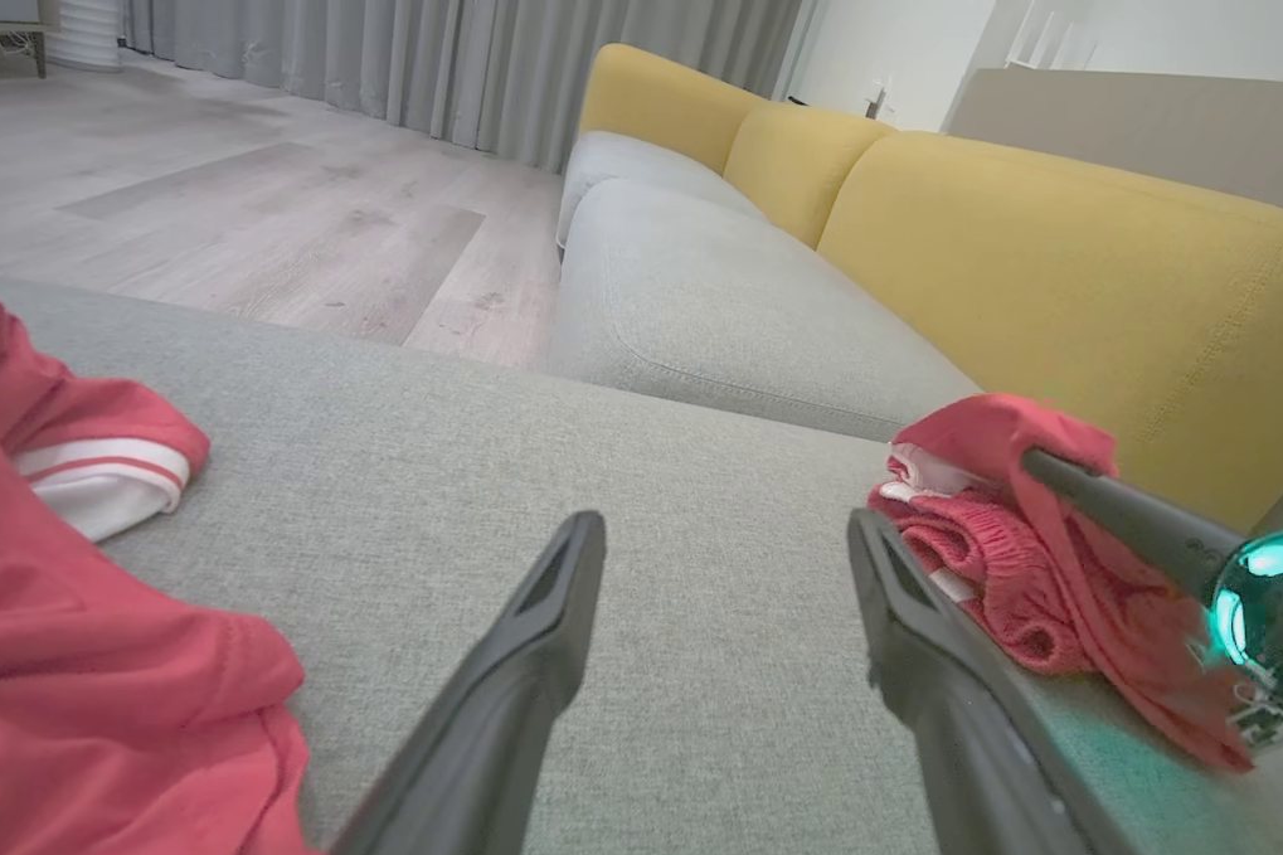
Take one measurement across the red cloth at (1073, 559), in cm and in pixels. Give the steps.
Real size: about 17.1 cm
Edges: (933, 414), (1227, 719)
Size in pixels = sqrt((1227 - 933)^2 + (719 - 414)^2) = 424 px
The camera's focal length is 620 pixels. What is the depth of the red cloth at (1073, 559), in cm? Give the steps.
Depth = focal length * real size / size in pixels = 620 * 17.1 / 424 = 25.0 cm
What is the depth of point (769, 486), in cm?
33.5
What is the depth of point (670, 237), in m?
0.945
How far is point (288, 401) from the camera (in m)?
0.269
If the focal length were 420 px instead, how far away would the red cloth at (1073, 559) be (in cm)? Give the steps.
Depth = focal length * real size / size in pixels = 420 * 17.1 / 424 = 16.9 cm
